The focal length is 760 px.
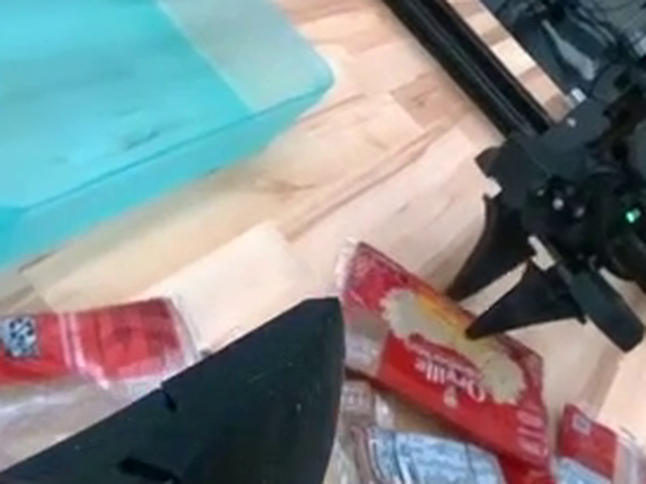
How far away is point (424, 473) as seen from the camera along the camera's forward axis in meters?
0.42

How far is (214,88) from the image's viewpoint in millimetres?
551

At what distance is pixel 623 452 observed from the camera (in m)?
0.53

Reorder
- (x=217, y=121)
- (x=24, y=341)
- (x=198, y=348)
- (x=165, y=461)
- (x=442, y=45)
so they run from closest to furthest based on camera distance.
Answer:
(x=165, y=461), (x=24, y=341), (x=198, y=348), (x=217, y=121), (x=442, y=45)

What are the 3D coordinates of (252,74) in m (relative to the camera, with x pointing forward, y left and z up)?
(0.544, 0.047, 0.118)

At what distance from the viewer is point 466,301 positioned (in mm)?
552

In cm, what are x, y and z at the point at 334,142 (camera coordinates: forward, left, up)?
(59.0, -1.1, 7.7)

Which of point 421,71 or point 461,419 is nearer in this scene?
point 461,419

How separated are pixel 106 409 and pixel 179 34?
0.998ft

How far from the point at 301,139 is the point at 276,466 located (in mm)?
495

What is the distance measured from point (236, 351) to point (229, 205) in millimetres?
406

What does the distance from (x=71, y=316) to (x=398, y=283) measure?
0.21 meters

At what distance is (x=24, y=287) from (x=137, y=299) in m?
0.05

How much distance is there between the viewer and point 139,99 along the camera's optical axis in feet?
1.65

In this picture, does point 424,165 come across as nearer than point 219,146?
No

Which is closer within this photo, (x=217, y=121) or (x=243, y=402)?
(x=243, y=402)

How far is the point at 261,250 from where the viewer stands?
1.594 ft

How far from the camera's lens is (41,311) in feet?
1.27

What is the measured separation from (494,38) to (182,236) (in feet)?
1.78

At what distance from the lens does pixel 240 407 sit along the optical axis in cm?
7.8

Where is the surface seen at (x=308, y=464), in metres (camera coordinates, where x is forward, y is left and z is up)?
(0.095, 0.001, -0.027)

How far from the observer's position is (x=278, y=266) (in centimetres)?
48.5

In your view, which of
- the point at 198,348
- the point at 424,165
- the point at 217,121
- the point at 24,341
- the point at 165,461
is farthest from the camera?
the point at 424,165
